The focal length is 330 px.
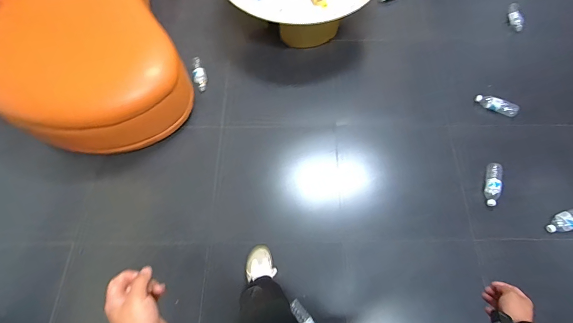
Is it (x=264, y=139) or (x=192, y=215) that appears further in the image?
(x=264, y=139)

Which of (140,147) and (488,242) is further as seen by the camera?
(140,147)

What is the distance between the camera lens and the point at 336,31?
5.780 feet

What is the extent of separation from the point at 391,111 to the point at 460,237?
65.5cm

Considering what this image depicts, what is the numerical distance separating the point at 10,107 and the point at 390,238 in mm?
1738

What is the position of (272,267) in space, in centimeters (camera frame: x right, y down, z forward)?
(-5.3, 40.1, 124.8)

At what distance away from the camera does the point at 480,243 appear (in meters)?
1.37

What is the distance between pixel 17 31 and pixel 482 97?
2.12 metres

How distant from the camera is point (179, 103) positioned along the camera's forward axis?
1544 millimetres

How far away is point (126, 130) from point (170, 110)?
216mm

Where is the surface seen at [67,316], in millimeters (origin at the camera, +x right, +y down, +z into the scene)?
(-810, 576, 1271)

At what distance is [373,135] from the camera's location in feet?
5.08

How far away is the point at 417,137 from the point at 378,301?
77.4 centimetres

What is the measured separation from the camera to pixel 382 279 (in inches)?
57.86

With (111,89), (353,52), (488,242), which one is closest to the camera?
(488,242)

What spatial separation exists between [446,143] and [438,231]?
1.371ft

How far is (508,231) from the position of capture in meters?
1.36

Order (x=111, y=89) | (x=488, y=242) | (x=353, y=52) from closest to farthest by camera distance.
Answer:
1. (x=488, y=242)
2. (x=111, y=89)
3. (x=353, y=52)

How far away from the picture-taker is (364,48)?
6.190ft

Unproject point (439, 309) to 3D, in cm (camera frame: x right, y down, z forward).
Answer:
(67.9, 65.2, 141.1)

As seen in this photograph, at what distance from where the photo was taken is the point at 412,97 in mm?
1587

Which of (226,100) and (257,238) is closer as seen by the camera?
(257,238)

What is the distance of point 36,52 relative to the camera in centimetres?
147.1
